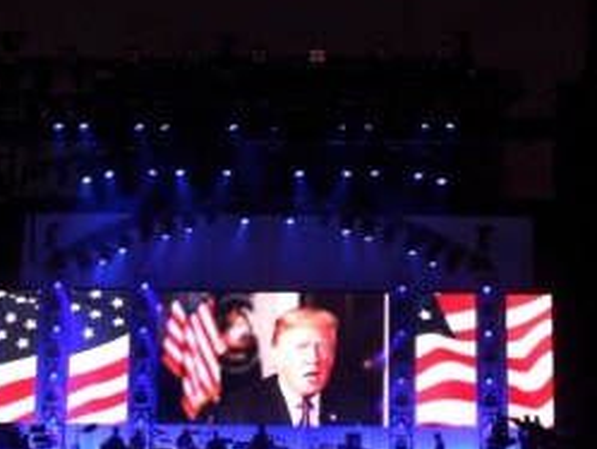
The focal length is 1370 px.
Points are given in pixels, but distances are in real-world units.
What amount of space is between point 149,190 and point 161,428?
12.0 ft

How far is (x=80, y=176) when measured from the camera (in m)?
21.0

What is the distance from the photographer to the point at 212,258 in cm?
2195

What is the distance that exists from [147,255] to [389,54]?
4998 mm

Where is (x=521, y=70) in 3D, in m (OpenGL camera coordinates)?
(3.60, 2.47, -22.31)

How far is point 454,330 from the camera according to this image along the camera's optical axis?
68.9ft

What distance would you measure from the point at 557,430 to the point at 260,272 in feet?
17.3

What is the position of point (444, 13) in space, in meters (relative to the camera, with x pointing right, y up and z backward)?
(2.40, 3.46, -22.72)

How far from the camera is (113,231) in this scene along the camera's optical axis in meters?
21.4

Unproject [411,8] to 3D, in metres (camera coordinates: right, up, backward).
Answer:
(1.86, 3.56, -22.81)

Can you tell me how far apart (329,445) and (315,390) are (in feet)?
2.87

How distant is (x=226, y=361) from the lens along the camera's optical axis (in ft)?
68.7

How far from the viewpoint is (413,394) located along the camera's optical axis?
20791 millimetres

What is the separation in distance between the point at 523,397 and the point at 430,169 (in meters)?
3.71

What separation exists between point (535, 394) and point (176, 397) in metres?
5.44

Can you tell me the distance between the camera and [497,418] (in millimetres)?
19844

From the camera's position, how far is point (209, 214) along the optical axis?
68.9 feet

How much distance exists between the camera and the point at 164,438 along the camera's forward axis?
2094 cm
